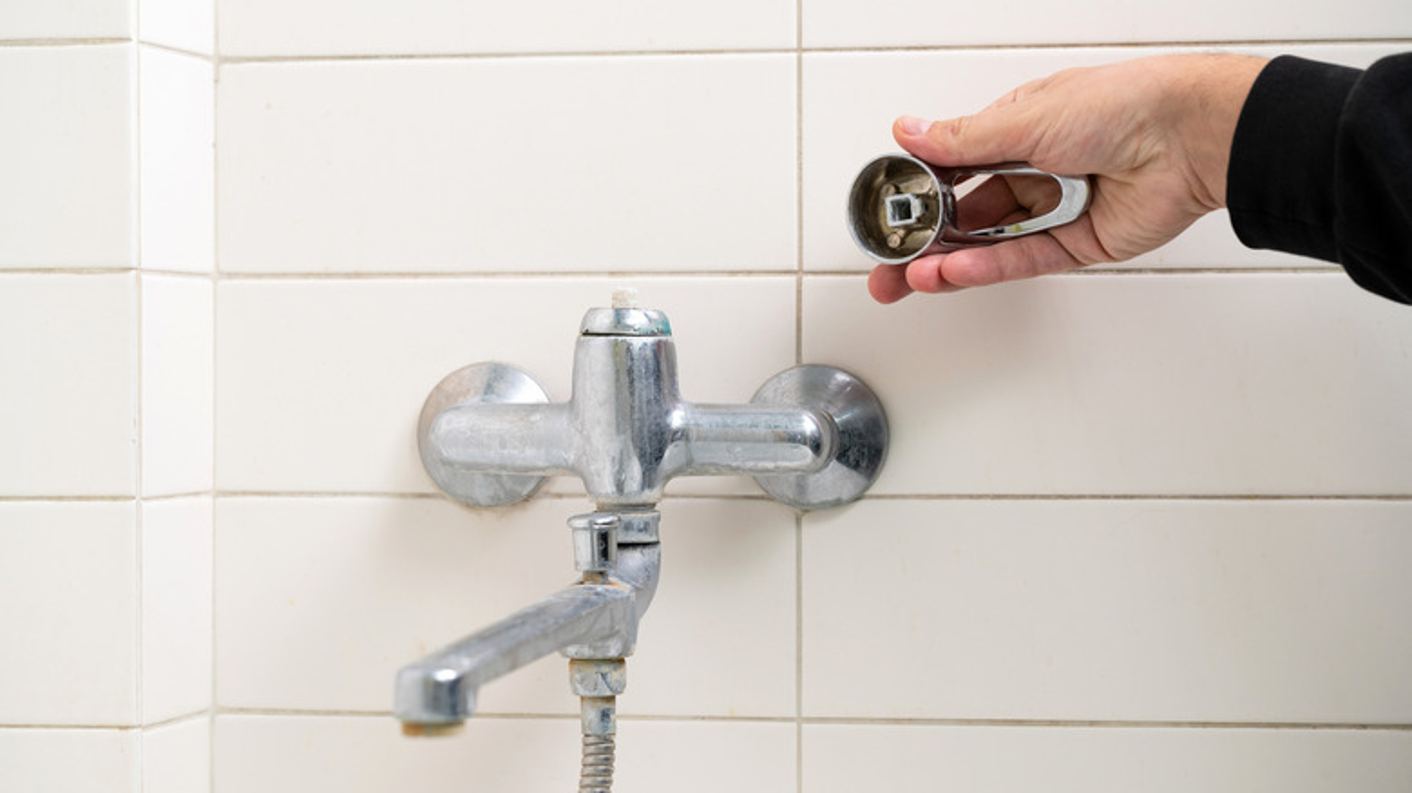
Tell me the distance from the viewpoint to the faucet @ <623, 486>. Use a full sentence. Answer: As far as I can tell, the faucet @ <623, 486> is 81.7 cm from the camera.
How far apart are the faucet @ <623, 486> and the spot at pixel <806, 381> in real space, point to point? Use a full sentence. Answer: The straight-line distance between the faucet @ <623, 486> and the spot at pixel <806, 381> is 11.6 cm.
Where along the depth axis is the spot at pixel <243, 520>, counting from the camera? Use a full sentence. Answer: The spot at pixel <243, 520> is at a depth of 91.7 cm.
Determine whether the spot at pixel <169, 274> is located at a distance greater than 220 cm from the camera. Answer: no
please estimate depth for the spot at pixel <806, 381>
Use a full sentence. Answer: The spot at pixel <806, 381> has a depth from the camera of 88.6 cm.
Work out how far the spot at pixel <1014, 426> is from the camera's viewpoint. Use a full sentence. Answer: Along the camera's viewing axis, the spot at pixel <1014, 426> is 89.2 cm out.
